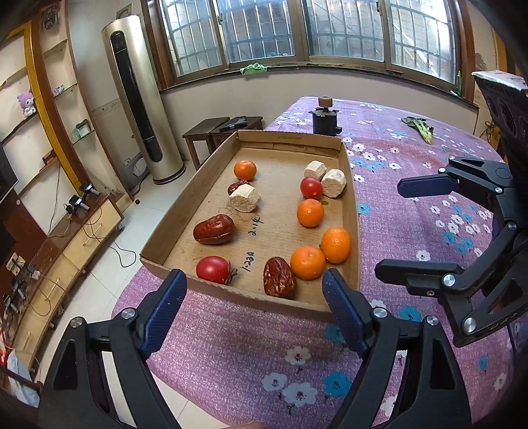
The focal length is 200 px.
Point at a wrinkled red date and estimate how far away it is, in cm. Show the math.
Pixel: (279, 279)
Endpoints: (263, 277), (295, 277)
Span in the image = 295 - 263 = 32 px
Actual span ≈ 2.9 cm
Depth = focal length · actual span / span in the image = 200 · 2.9 / 32 = 18.1 cm
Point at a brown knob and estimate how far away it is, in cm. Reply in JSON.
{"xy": [325, 102], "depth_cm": 37.8}
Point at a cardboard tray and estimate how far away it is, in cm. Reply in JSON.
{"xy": [281, 157], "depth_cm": 35.2}
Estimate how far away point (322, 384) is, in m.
0.111
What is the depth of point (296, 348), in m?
0.139
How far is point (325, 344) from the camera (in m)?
0.138
